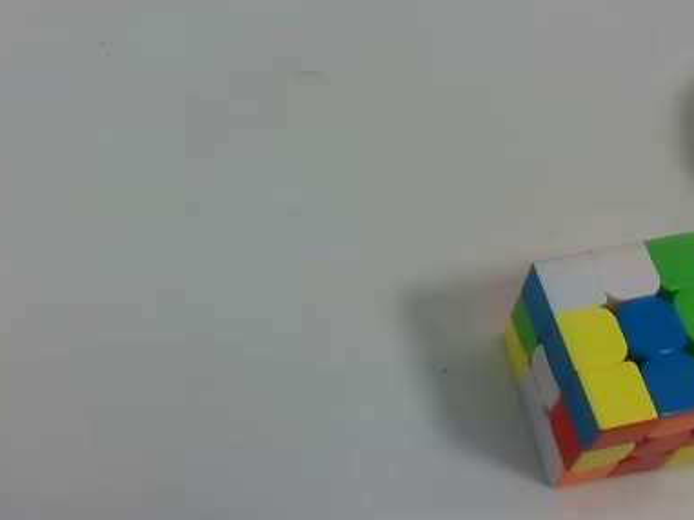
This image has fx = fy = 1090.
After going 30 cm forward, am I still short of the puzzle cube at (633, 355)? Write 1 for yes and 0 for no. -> 0
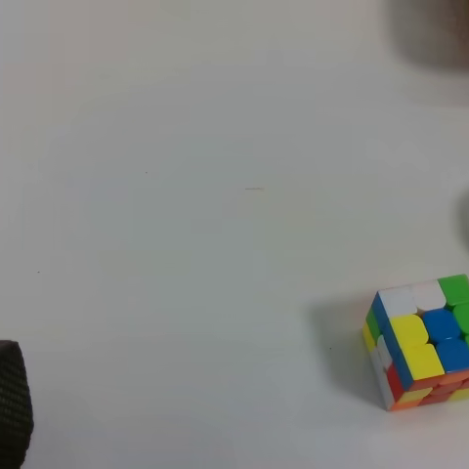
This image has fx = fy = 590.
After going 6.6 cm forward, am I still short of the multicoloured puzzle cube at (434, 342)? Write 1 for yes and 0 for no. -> 1
